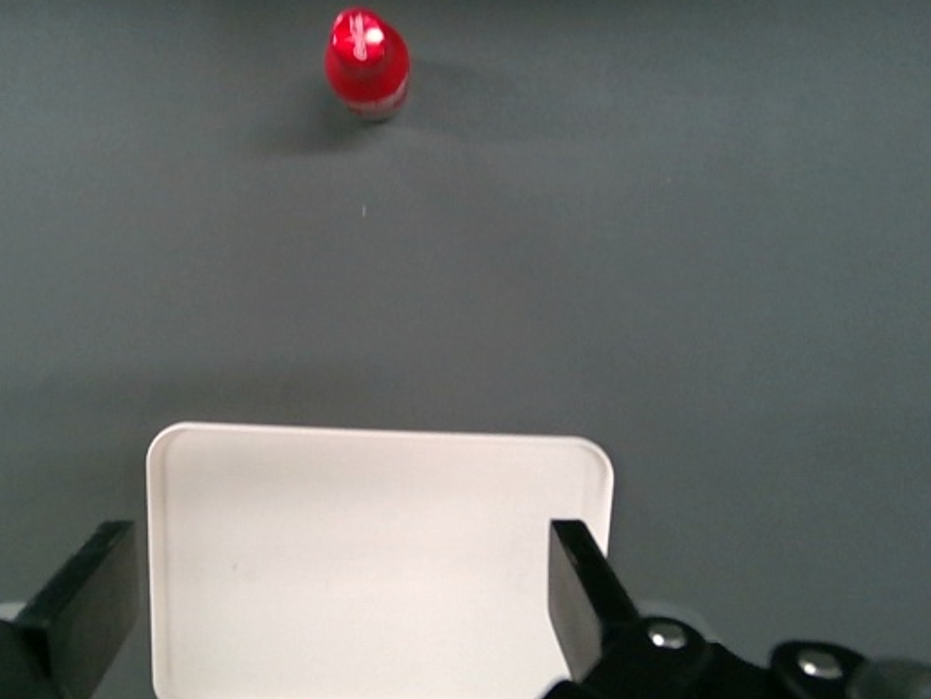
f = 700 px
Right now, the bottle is 270 mm from the gripper tips.
